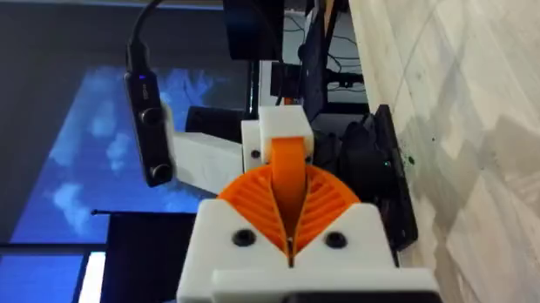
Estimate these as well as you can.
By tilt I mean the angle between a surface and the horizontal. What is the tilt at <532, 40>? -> 0 deg
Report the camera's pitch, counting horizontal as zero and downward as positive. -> 1 deg
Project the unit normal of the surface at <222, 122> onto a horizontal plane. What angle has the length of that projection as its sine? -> 79 deg
